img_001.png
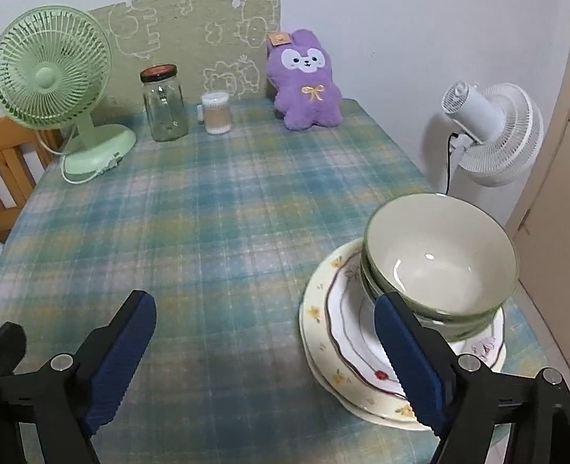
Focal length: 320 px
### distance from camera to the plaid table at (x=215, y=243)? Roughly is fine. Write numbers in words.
Sixteen inches

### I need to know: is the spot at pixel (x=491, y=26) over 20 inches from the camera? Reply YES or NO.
YES

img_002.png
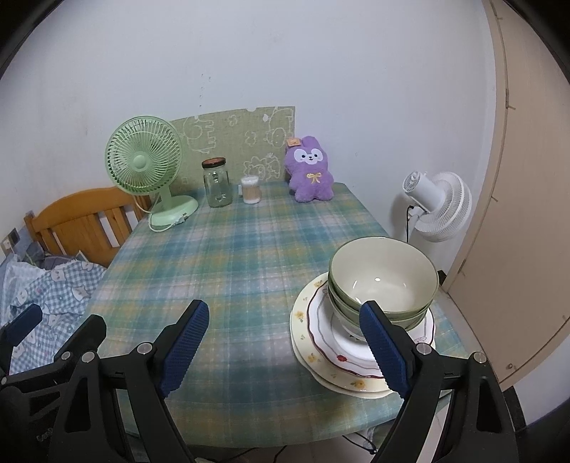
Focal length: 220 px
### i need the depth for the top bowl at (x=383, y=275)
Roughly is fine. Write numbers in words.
Ten inches

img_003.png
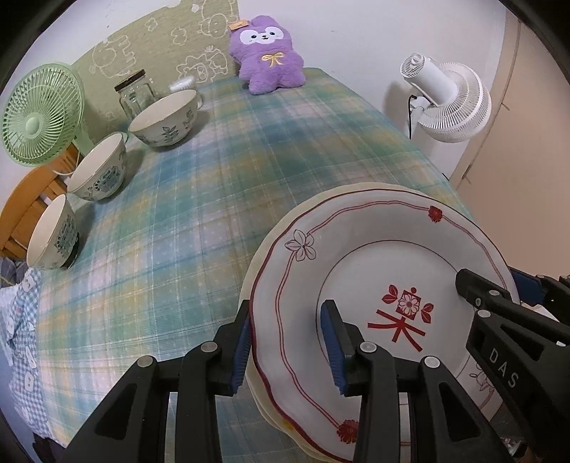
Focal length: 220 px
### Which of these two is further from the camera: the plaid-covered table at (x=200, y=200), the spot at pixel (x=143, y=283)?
The plaid-covered table at (x=200, y=200)

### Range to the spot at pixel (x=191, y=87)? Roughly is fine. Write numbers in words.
Twelve inches

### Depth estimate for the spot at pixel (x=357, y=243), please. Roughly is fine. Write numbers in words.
Six inches

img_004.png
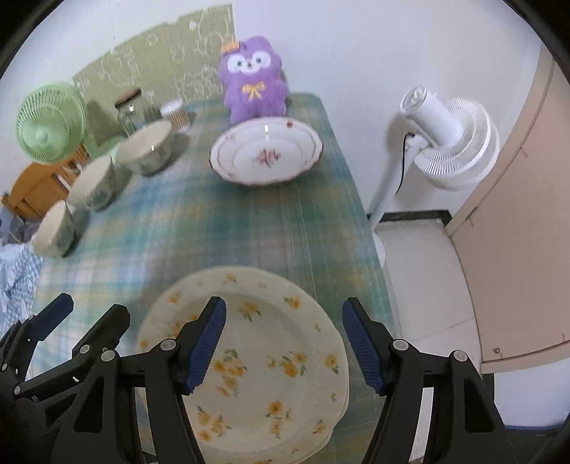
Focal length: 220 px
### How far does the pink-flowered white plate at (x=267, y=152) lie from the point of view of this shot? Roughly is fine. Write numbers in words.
Fourteen inches

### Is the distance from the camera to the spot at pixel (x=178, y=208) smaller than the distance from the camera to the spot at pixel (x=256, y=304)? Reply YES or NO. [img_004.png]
NO

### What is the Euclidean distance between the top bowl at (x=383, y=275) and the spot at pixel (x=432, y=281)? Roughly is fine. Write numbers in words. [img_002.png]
Three inches

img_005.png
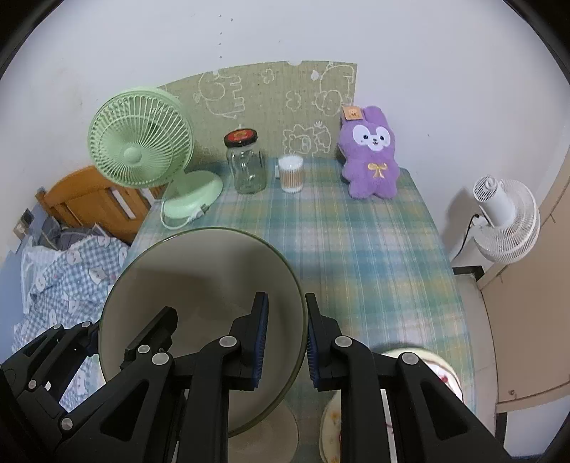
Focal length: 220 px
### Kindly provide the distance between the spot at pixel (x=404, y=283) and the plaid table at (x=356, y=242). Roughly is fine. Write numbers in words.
Five inches

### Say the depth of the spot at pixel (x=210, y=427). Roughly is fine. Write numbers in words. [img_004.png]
Six inches

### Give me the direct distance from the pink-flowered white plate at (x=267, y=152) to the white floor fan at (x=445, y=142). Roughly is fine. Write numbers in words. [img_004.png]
Seventeen inches

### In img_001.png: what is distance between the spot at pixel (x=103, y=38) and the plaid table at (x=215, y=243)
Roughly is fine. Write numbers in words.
Fourteen inches

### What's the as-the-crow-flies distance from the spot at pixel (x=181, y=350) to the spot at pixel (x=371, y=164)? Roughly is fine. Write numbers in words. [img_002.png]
Thirty-four inches

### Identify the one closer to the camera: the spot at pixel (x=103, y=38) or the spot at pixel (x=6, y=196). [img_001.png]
The spot at pixel (x=103, y=38)

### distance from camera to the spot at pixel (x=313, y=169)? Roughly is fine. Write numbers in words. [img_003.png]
Nine inches

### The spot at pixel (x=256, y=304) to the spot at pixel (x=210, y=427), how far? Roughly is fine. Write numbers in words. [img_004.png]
Six inches

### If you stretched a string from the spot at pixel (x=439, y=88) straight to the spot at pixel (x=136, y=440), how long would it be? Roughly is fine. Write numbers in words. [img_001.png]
Thirty-nine inches

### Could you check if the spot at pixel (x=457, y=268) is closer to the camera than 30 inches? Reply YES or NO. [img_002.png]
NO

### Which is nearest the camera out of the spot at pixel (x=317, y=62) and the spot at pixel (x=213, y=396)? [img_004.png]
The spot at pixel (x=213, y=396)

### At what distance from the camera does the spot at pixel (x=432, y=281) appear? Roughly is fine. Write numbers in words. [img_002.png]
Eight inches

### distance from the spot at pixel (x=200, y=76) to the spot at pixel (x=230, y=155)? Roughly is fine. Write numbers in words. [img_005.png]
Nine inches

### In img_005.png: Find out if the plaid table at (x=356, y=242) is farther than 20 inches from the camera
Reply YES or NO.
NO

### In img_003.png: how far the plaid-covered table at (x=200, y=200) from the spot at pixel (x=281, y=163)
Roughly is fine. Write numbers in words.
Four inches

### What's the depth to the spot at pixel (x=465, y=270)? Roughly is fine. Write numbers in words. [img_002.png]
Forty inches

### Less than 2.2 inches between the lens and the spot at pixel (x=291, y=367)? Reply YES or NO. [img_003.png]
NO

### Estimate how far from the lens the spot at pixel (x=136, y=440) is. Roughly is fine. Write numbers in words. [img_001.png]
Nine inches

